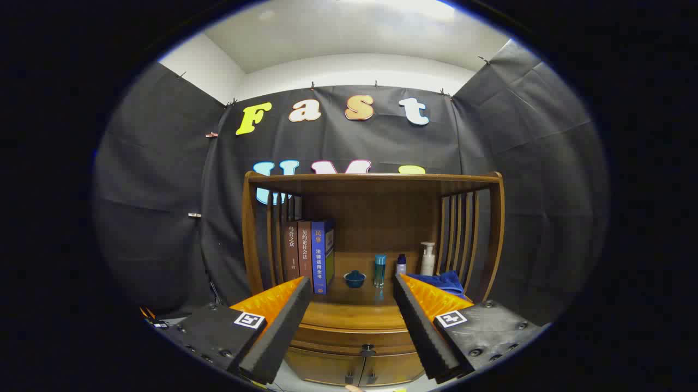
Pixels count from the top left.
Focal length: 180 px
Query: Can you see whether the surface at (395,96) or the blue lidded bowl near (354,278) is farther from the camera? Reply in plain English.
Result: Of the surface at (395,96) and the blue lidded bowl near (354,278), the more remote from the camera is the surface at (395,96).
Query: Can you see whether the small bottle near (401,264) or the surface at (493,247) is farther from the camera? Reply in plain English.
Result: Of the small bottle near (401,264) and the surface at (493,247), the more remote from the camera is the small bottle near (401,264).
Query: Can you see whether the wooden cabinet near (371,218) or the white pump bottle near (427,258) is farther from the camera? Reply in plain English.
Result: Of the wooden cabinet near (371,218) and the white pump bottle near (427,258), the more remote from the camera is the wooden cabinet.
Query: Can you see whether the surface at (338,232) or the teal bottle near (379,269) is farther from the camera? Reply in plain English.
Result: Of the surface at (338,232) and the teal bottle near (379,269), the more remote from the camera is the surface at (338,232).
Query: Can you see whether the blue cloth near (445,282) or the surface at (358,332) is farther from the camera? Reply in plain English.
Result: Of the blue cloth near (445,282) and the surface at (358,332), the more remote from the camera is the blue cloth near (445,282).
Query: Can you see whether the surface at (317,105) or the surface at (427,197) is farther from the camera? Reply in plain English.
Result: Of the surface at (317,105) and the surface at (427,197), the more remote from the camera is the surface at (317,105).
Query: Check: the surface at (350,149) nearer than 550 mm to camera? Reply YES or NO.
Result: NO
